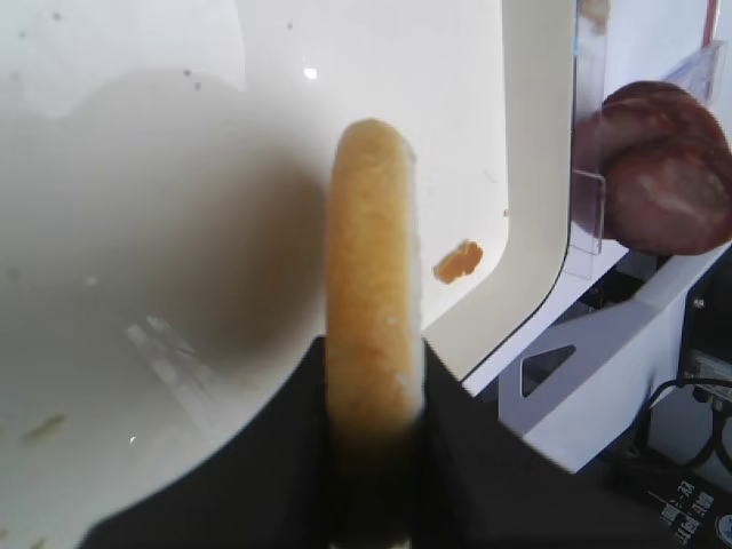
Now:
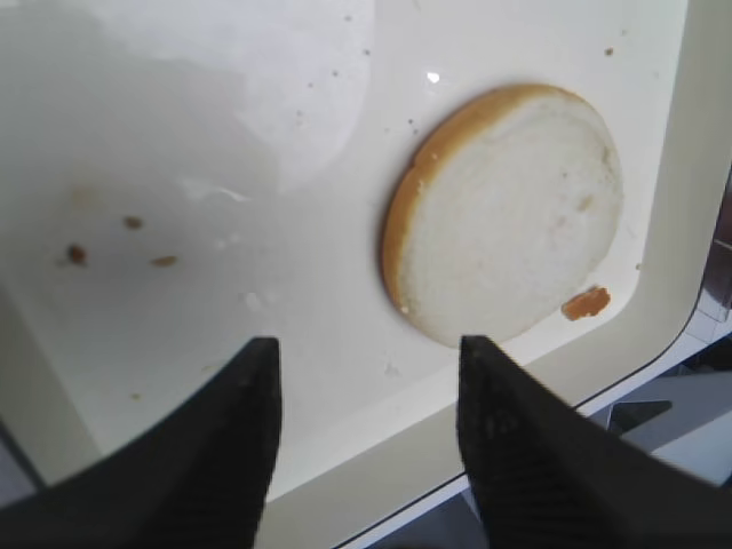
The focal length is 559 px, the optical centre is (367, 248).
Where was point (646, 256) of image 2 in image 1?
[511, 201]
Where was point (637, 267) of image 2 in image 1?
[505, 213]
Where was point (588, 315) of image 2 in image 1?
[464, 274]
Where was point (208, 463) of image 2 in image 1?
on the gripper
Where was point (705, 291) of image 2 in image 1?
[574, 225]
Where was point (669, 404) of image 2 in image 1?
[573, 348]
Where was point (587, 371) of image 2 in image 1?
[473, 333]
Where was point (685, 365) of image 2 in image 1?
[580, 306]
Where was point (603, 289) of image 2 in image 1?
[473, 244]
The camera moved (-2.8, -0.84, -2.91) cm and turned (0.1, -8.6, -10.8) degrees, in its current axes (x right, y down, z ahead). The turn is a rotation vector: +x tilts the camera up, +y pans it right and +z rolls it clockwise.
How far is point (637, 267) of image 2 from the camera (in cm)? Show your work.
Same point in image 1: (505, 213)
Lens distortion: small
Without the rotation = (505, 213) rotated by (-0.1, 8.6, 10.8) degrees = (602, 248)
Shift in x = 602 - 637 = -35 px
Pixels from centre = 602 - 367 = 235 px
Depth = (focal length * move right - pixels from centre * move ahead) / shift = (559 * (-2.8) - 235 * (-2.91)) / (-35) = (-1565.2 - (-683.85)) / (-35) = -881.35 / (-35) = 25.2 cm
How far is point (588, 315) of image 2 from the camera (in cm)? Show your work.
Same point in image 1: (464, 274)
Lens distortion: small
Without the rotation = (464, 274) rotated by (-0.1, 8.6, 10.8) degrees = (546, 302)
Shift in x = 546 - 588 = -42 px
Pixels from centre = 546 - 367 = 179 px
Depth = (focal length * move right - pixels from centre * move ahead) / shift = (559 * (-2.8) - 179 * (-2.91)) / (-42) = (-1565.2 - (-520.89)) / (-42) = -1044.31 / (-42) = 24.9 cm
